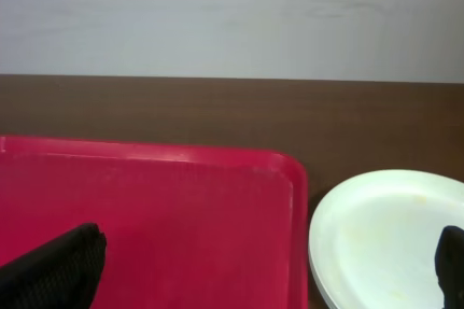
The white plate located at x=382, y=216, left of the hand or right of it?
right

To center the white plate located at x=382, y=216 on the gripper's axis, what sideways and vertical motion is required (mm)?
106 to the right and 153 down

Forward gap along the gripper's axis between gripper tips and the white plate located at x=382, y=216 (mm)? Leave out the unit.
187

